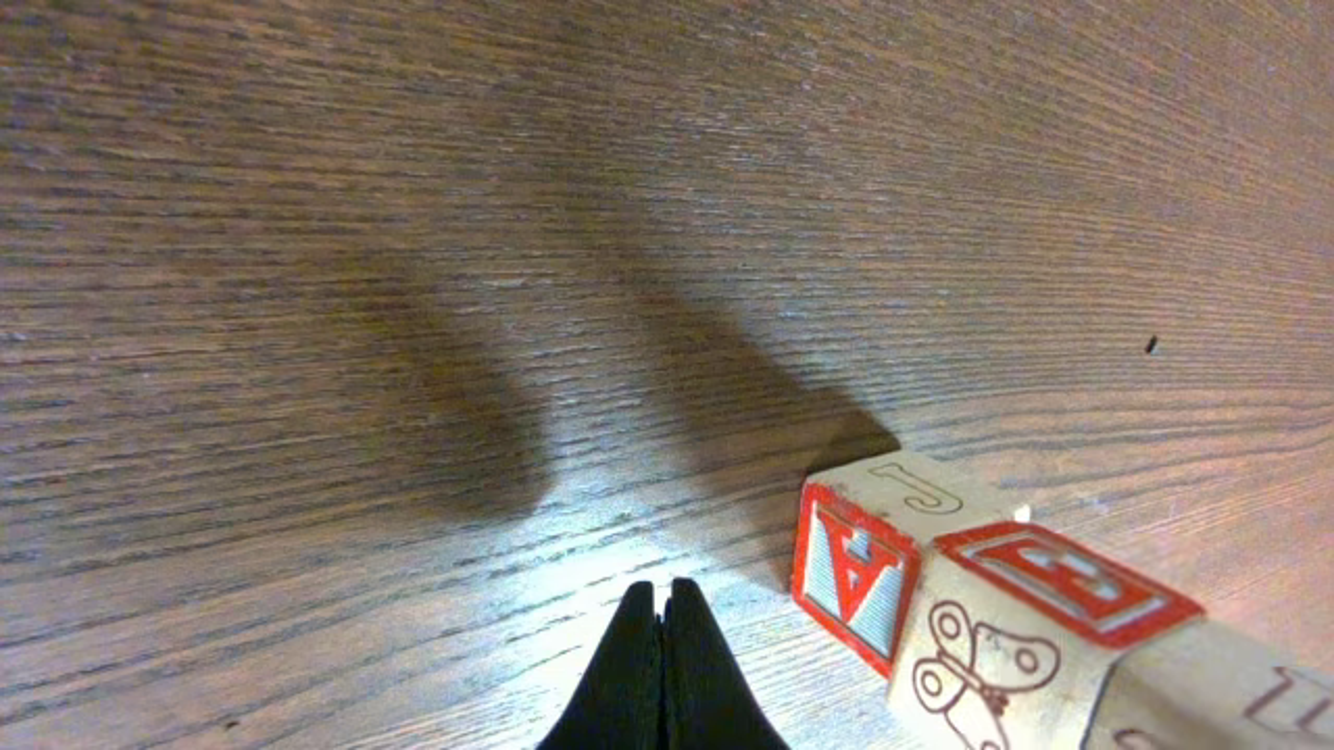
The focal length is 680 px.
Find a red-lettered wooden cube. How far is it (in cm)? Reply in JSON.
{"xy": [882, 503], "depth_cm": 12.2}
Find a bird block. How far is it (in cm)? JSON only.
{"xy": [1205, 690], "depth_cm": 8.1}
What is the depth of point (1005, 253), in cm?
15.0
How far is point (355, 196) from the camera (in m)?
0.080
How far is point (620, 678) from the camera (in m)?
0.068
